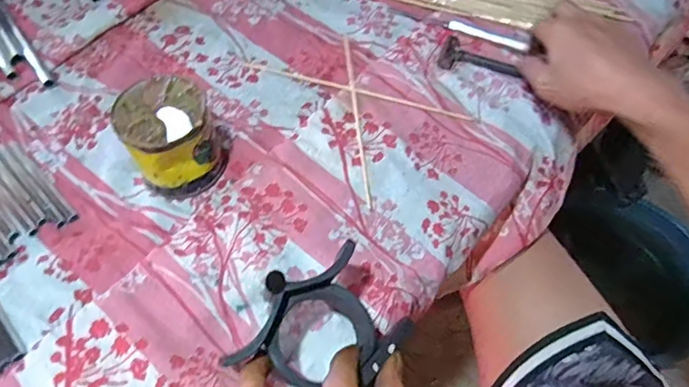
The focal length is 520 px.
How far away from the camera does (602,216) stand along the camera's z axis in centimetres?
107.4

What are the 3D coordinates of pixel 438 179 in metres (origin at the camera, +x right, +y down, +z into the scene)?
(0.082, -0.012, 0.452)

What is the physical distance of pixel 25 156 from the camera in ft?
1.525

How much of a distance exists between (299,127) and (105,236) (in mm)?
193

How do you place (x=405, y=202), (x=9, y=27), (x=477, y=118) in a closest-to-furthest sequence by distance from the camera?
(x=405, y=202)
(x=477, y=118)
(x=9, y=27)

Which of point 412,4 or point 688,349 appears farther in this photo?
point 688,349

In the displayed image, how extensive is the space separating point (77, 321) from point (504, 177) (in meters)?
0.361

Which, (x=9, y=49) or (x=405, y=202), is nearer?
(x=405, y=202)

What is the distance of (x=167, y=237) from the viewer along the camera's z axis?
0.420 meters

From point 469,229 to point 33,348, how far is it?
1.116ft

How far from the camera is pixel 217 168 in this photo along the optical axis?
17.75 inches

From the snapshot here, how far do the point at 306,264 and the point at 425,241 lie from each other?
0.098 m

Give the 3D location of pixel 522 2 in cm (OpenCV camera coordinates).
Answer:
(19.6, -21.1, 56.8)

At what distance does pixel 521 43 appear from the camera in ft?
1.758

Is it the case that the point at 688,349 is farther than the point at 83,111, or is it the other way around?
the point at 688,349

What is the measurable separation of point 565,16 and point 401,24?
17.2 cm

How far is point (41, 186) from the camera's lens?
1.464 feet

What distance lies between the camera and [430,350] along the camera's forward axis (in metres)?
0.935

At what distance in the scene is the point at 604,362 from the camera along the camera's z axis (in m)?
0.444

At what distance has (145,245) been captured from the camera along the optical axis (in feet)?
1.355

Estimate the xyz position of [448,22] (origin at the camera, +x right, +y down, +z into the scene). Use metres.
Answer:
(0.111, -0.184, 0.552)

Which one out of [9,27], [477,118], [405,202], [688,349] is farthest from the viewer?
[688,349]

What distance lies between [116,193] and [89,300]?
0.326ft
